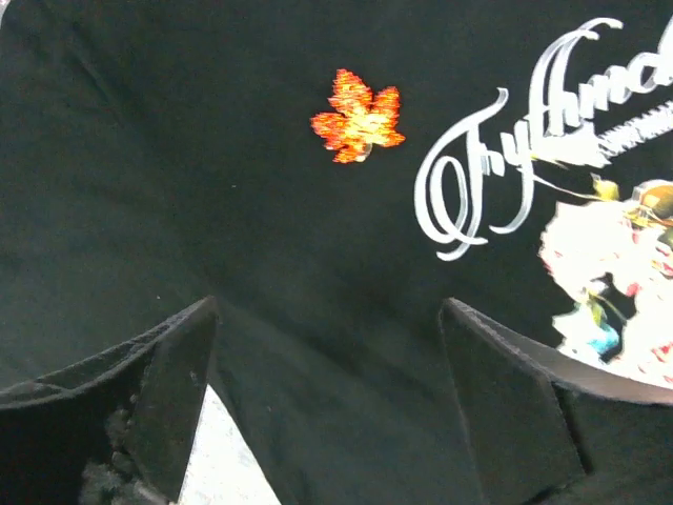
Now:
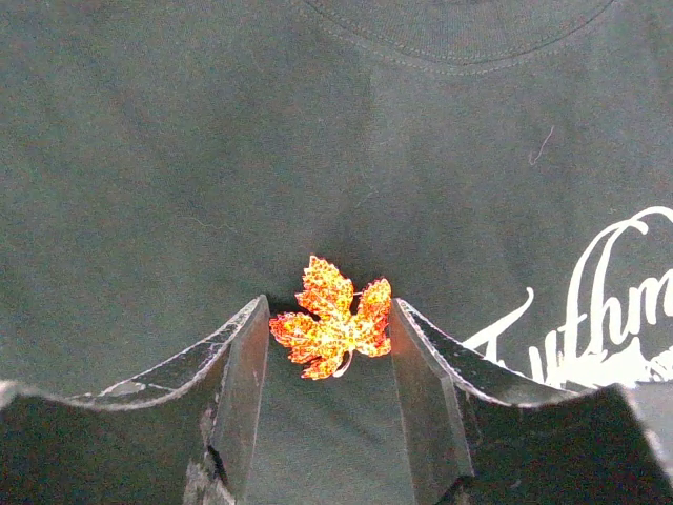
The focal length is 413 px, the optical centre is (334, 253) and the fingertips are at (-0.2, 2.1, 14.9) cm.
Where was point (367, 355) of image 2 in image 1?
[382, 145]
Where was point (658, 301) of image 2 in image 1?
[608, 92]
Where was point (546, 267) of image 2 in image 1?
[511, 72]
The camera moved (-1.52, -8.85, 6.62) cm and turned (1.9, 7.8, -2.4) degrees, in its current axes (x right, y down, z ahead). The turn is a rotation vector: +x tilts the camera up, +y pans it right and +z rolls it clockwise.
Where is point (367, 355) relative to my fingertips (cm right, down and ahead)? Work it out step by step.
Match in image 1: (382, 145)
Lens distortion: small
Corrected for the turn = (382, 145) rotated by (-1.9, -7.8, 2.4) degrees = (330, 161)
Disparity in y = 161 - 355 = -194 px
Pixels from centre = 161 - 253 = -92 px
Depth = (focal length × move down - pixels from centre × move ahead) / disparity = (413 × (-8.85) - (-92) × 6.62) / (-194) = (-3655.05 - (-609.04)) / (-194) = -3046.01 / (-194) = 15.7 cm
Right of the camera = (x - centre x) × depth / focal length = (367 - 334) × 15.7 / 413 = 1.3 cm
Down from the camera = (y - centre y) × depth / focal length = (355 - 253) × 15.7 / 413 = 3.9 cm
Offset = (right, down, depth) - fingertips = (1.3, 3.9, 15.7) - (-0.2, 2.1, 14.9) = (1.5, 1.8, 0.8) cm
Is that point where the fingertips would close? maybe
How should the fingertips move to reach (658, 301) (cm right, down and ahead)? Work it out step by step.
Match in image 1: (608, 92)
Lens distortion: small
Corrected for the turn = (608, 92) rotated by (-1.9, -7.8, 2.4) degrees = (536, 128)
Disparity in y = 128 - 301 = -173 px
Pixels from centre = 128 - 253 = -125 px
Depth = (focal length × move down - pixels from centre × move ahead) / disparity = (413 × (-8.85) - (-125) × 6.62) / (-173) = (-3655.05 - (-827.5)) / (-173) = -2827.55 / (-173) = 16.3 cm
Right of the camera ≈ 13.0 cm
Down from the camera ≈ 1.9 cm
Offset = (right, down, depth) - fingertips = (13.0, 1.9, 16.3) - (-0.2, 2.1, 14.9) = (13.2, -0.2, 1.4) cm
Is that point where the fingertips would close? no
